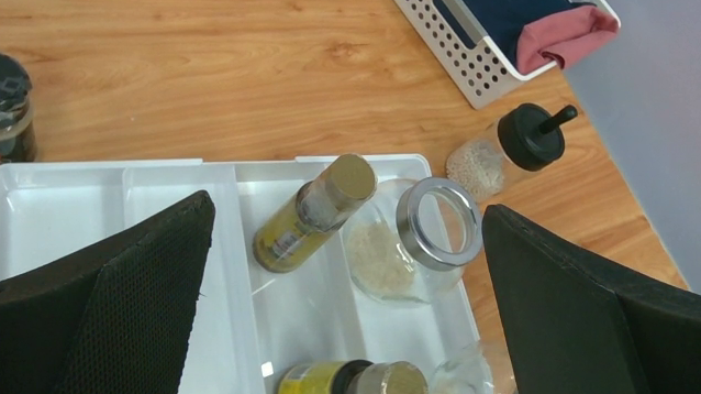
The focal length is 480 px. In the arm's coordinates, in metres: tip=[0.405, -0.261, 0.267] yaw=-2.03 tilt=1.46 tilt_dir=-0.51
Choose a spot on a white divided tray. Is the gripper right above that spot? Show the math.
White divided tray: pixel (277, 320)
Spot straight below the gripper: (213, 343)
Offset right in the image ≈ 0.046 m
Offset up in the image ≈ 0.022 m
Image right, in the arm's axes = (cos(yaw), sin(yaw)) = (cos(-2.03), sin(-2.03)) = (-0.443, -0.896)
Image up, in the arm's axes = (-sin(yaw), cos(yaw)) = (0.896, -0.443)
Move = offset right × image right + offset up × image up = 0.046 × (-0.443, -0.896) + 0.022 × (0.896, -0.443) = (-0.001, -0.051) m
New position = tip + move = (0.405, -0.261) + (-0.001, -0.051) = (0.404, -0.312) m
Distance to move = √((-0.001)² + (-0.051)²) = 0.051 m
Lined up (within 0.02 m)? 0.051 ≥ 0.02, so no
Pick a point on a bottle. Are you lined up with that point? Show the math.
Bottle: pixel (310, 218)
Spot straight below the gripper: (213, 343)
Offset right in the image ≈ 0.031 m
Offset up in the image ≈ 0.059 m
Image right, in the arm's axes = (cos(yaw), sin(yaw)) = (cos(-2.03), sin(-2.03)) = (-0.443, -0.896)
Image up, in the arm's axes = (-sin(yaw), cos(yaw)) = (0.896, -0.443)
Move = offset right × image right + offset up × image up = 0.031 × (-0.443, -0.896) + 0.059 × (0.896, -0.443) = (0.039, -0.054) m
New position = tip + move = (0.405, -0.261) + (0.039, -0.054) = (0.444, -0.315) m
Distance to move = √(0.039² + (-0.054)²) = 0.067 m
Lined up (within 0.02 m)? 0.067 ≥ 0.02, so no
